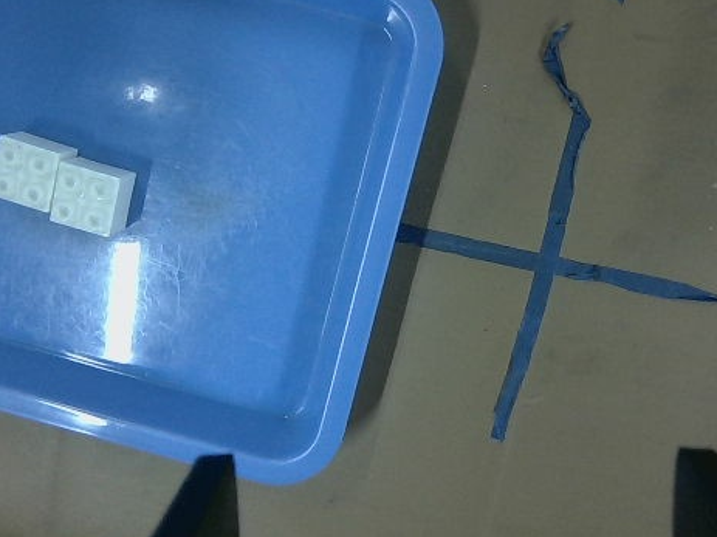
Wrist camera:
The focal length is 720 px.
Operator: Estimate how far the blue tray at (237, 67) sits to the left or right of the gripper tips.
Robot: 9.3 cm left.
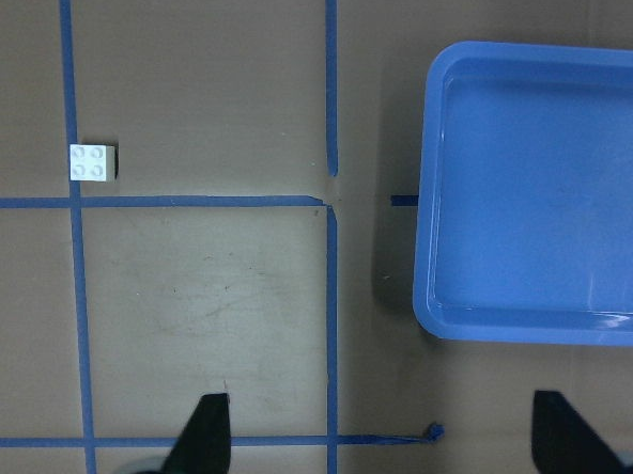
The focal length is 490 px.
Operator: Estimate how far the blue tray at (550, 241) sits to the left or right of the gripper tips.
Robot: 18.5 cm right.
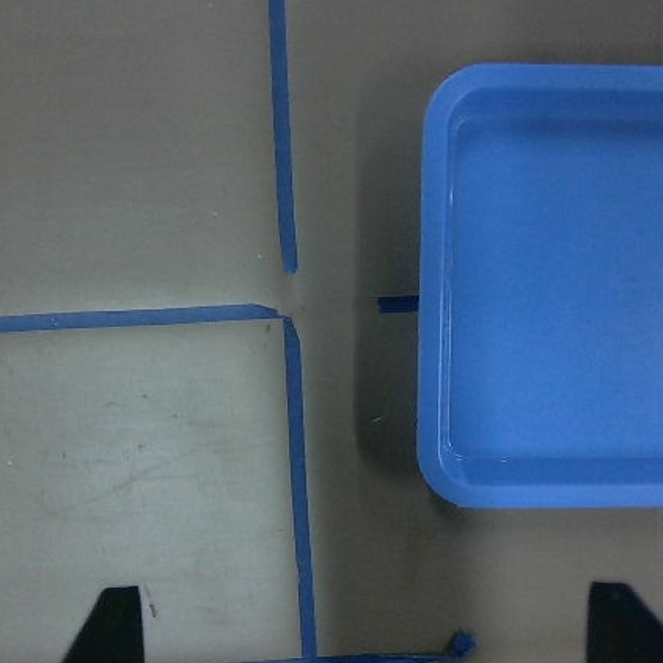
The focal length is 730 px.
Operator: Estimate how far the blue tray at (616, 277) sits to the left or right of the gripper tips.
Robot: 18.2 cm right.
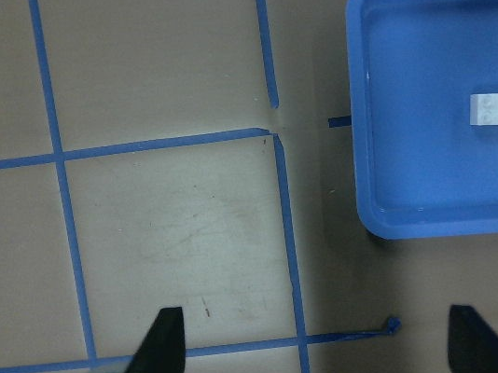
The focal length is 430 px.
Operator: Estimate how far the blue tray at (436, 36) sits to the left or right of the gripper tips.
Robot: 14.7 cm right.
